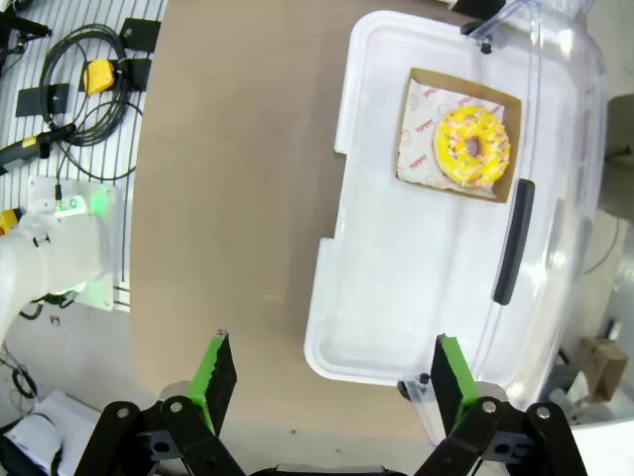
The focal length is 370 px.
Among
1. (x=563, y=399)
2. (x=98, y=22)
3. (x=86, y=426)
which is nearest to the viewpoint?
(x=98, y=22)

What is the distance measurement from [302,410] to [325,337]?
0.427 feet

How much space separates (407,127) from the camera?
406 mm

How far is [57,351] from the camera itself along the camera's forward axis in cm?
147.9

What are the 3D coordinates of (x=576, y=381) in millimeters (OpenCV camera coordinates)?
(907, 499, 981)

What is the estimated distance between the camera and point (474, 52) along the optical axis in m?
0.39

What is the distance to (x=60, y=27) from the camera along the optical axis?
524 mm

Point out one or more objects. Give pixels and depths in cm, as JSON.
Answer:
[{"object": "table", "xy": [236, 197], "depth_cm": 43.6}, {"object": "yellow donut", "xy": [472, 146], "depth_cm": 38.7}]

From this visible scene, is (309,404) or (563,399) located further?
(563,399)

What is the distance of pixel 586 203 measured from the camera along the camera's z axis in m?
0.26

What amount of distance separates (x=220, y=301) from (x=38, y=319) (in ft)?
5.45

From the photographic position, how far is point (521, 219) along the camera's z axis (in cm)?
23.1

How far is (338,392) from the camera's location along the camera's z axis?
18.89 inches

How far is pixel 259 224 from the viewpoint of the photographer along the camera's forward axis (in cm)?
44.1

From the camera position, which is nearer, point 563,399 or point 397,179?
point 397,179

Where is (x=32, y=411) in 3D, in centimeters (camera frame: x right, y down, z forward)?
(-143.9, 86.6, 128.6)

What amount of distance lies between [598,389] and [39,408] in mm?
2755

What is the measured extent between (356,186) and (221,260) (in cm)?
19.1
